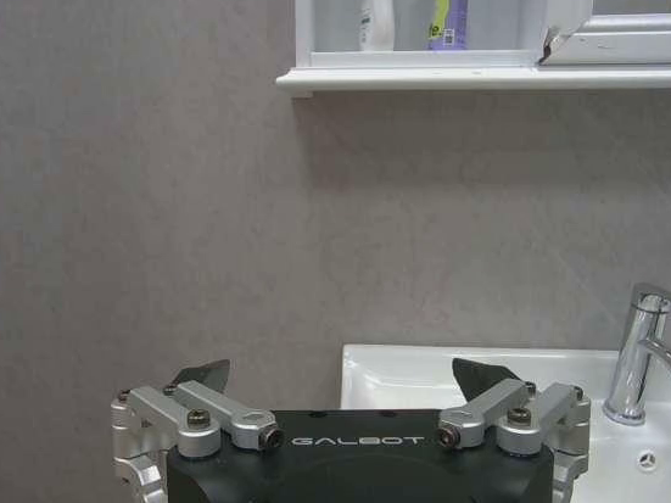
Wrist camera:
- depth of the spot at pixel (94,7)
In cm, please.
- about 65 cm
- Estimate depth: the spot at pixel (493,178). In cm, please.
- about 68 cm
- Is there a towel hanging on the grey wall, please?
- No, there is no towel hanging on the wall.
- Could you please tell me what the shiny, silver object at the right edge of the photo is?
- It is a chrome tap mounted on the sink.
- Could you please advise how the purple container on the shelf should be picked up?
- Grip it gently around its sides and lift it clear of the shelf without knocking the white container beside it.
- Depth reading at the spot at pixel (596,5) in cm?
- about 56 cm
